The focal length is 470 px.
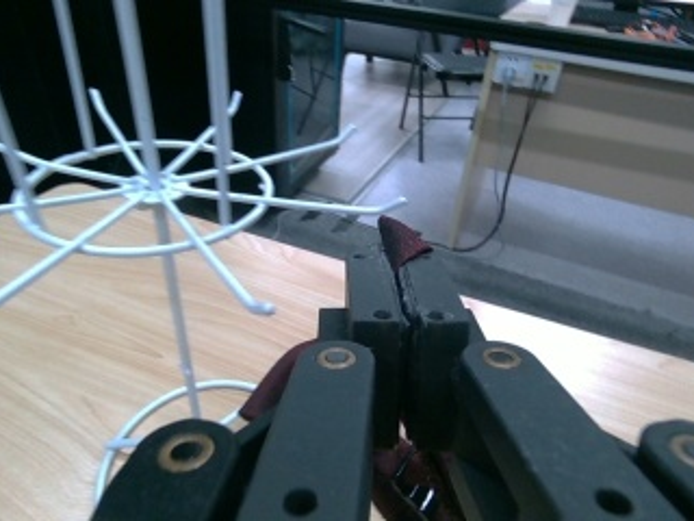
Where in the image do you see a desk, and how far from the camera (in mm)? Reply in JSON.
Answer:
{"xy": [653, 153], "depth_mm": 1258}

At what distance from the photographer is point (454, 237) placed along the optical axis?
170.2 centimetres

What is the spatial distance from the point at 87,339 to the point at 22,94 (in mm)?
1034

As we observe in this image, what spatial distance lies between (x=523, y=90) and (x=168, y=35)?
97.5 cm

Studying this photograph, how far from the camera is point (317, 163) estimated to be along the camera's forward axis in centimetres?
211.0

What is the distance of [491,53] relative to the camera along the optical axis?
4.160 ft

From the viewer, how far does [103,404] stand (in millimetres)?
348

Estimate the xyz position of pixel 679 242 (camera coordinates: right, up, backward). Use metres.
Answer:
(1.313, 0.073, -1.830)

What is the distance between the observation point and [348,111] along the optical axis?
275.8 centimetres

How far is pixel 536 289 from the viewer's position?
1569 mm

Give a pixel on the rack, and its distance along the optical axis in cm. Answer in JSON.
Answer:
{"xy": [148, 189], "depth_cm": 20.2}

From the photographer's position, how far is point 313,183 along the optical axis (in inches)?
80.36

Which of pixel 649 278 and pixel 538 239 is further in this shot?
pixel 538 239

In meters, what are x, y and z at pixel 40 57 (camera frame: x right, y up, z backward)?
(-0.738, 0.488, -1.134)

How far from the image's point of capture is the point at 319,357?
0.071m

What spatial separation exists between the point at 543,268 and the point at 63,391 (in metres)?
1.605

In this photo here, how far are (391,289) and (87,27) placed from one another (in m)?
1.383

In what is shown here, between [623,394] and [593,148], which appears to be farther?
[593,148]

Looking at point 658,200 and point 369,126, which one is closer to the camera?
point 658,200
